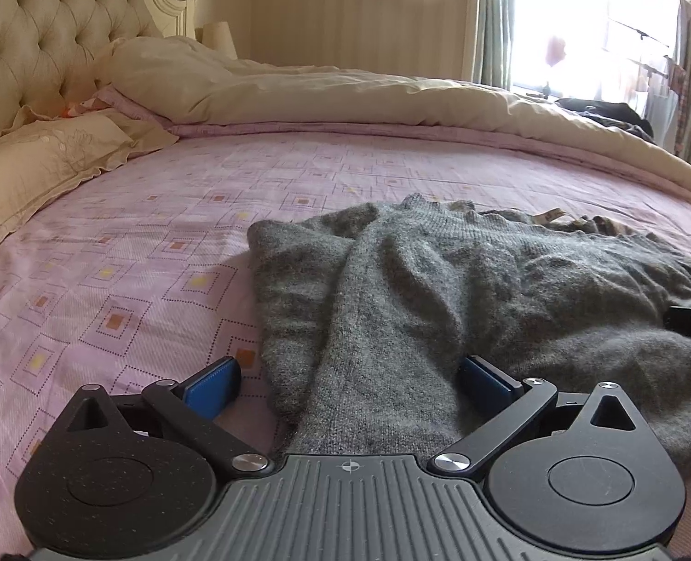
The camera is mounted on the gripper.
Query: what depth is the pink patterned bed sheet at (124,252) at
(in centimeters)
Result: It's 21.9 cm away.
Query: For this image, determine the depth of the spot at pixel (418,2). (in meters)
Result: Approximately 1.505 m.
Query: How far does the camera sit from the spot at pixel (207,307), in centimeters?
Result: Around 17.0 cm.
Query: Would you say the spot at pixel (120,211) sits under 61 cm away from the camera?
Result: yes
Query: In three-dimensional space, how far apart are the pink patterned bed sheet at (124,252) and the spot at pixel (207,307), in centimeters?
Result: Best guess: 11.2 cm.
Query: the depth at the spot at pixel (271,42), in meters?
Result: It's about 1.922 m away.
